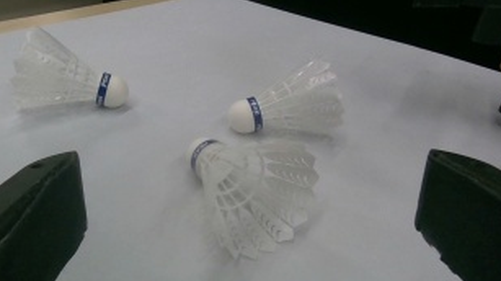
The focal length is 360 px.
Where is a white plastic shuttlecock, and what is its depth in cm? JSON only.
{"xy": [243, 169], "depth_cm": 20.1}
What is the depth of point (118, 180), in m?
0.22
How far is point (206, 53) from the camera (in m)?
0.40
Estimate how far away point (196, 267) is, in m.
0.18
